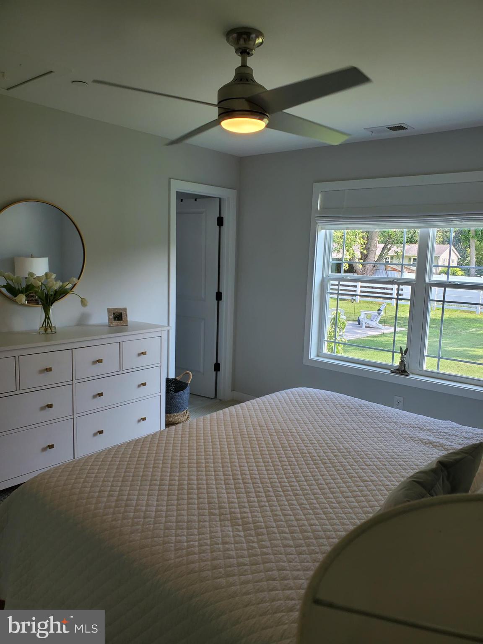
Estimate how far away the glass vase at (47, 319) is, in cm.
321.3
